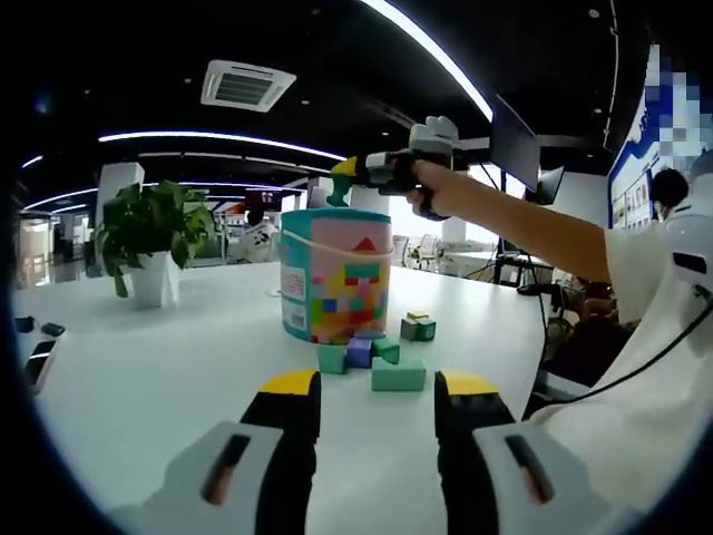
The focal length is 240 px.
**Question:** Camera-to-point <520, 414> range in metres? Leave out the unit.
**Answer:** 0.18

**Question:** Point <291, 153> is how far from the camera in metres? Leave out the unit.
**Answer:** 4.72

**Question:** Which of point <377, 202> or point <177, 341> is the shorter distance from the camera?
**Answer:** point <177, 341>

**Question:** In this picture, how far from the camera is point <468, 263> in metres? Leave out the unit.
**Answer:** 2.59

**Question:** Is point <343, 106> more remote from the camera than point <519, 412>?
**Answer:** yes

